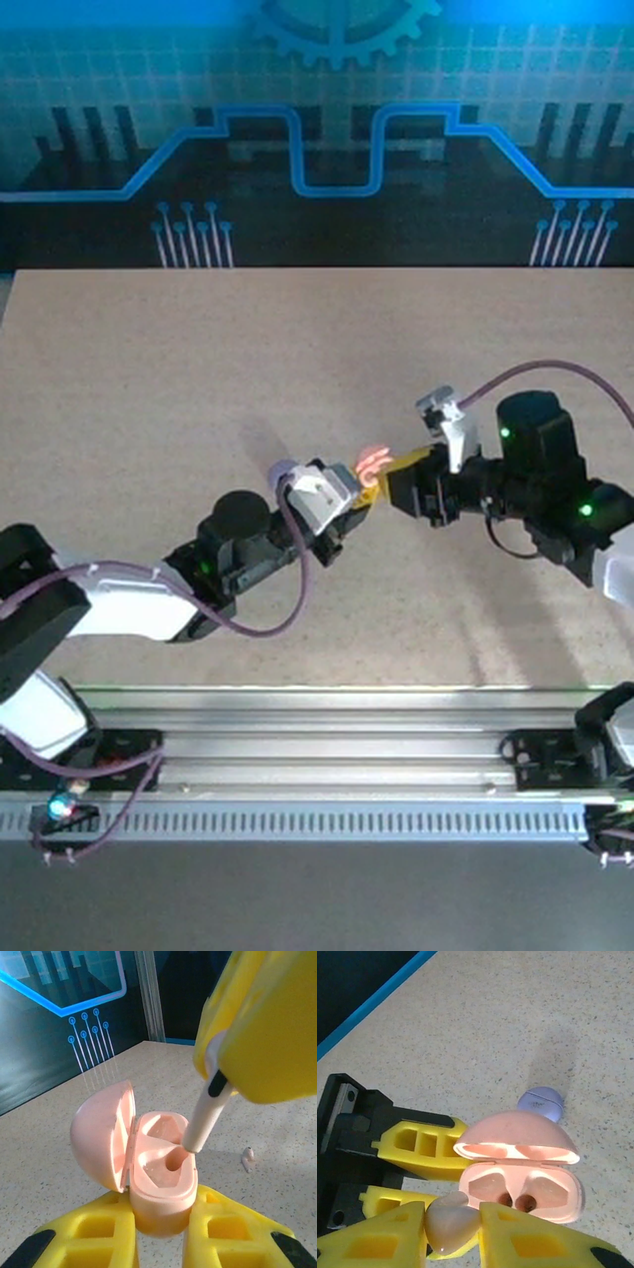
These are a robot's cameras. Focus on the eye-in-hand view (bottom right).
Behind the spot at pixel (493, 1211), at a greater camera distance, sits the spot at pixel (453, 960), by 0.53 m.
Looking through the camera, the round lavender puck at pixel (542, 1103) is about 0.32 m away.
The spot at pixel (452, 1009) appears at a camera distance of 0.52 m.
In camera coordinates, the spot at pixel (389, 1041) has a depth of 0.54 m.
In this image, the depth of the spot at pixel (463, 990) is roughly 0.54 m.
